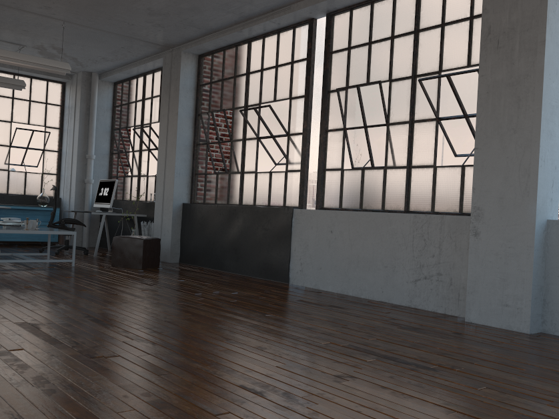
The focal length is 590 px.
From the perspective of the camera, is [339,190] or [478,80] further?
[339,190]

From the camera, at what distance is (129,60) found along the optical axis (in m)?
9.95

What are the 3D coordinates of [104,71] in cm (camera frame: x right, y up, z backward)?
(-321, 254, -1084)

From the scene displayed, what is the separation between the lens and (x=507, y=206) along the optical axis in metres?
4.73

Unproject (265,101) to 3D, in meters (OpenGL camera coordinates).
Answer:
(-0.19, 1.42, -7.74)

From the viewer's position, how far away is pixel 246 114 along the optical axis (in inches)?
299

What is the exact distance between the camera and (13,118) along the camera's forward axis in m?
11.0

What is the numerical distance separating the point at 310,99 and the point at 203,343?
4156 mm

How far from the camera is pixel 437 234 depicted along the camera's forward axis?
5431mm

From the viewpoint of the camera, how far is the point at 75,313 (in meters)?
4.32

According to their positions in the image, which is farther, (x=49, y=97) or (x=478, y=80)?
(x=49, y=97)

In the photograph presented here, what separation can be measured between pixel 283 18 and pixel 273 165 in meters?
34.3

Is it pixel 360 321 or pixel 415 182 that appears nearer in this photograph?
pixel 360 321

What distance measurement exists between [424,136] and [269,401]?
386cm

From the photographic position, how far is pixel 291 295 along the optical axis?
5944mm

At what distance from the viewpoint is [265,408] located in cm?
244

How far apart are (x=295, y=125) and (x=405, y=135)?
172 cm

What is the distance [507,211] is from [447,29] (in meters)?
1.95

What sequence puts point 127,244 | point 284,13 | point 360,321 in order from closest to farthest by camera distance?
1. point 360,321
2. point 284,13
3. point 127,244

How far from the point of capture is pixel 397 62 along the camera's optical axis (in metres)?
6.07

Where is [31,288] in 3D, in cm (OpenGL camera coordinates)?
(-229, -73, -543)

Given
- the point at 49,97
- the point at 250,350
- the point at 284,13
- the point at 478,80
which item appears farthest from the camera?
the point at 49,97

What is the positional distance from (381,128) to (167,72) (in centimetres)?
426
